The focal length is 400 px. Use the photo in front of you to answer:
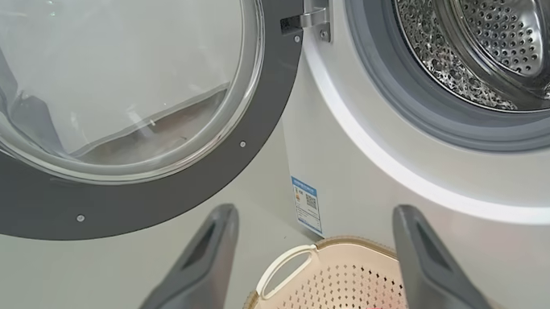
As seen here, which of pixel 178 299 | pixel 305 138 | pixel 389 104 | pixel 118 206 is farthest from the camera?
pixel 305 138

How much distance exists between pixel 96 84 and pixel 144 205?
0.502ft

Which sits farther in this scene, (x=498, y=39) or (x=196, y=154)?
(x=498, y=39)

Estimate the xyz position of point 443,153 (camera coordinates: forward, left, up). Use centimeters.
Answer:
(46.1, -19.8, 0.3)

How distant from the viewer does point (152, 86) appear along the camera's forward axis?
1.230ft

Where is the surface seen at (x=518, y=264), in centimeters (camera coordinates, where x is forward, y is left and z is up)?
(41.8, -27.4, -12.1)

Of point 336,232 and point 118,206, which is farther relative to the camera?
point 336,232

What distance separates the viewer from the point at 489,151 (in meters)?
0.416

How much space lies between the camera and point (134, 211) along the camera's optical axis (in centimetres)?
45.0

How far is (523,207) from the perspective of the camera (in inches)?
15.89

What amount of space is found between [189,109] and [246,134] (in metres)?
0.105

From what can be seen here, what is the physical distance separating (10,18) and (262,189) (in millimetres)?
666

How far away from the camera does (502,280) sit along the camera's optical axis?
44.0 centimetres

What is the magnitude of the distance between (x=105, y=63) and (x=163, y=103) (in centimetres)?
5.7

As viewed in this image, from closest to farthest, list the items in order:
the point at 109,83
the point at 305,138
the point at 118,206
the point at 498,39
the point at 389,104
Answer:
1. the point at 109,83
2. the point at 118,206
3. the point at 389,104
4. the point at 305,138
5. the point at 498,39

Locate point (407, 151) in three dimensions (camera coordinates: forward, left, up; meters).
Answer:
(0.499, -0.168, 0.005)

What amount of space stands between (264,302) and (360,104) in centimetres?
28.4

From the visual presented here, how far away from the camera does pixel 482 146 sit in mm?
416

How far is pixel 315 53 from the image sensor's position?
21.58 inches

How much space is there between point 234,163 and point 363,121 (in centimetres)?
18.2

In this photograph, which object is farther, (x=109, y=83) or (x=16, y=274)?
(x=16, y=274)

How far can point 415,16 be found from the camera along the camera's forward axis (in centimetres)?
69.8

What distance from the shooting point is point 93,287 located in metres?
0.723
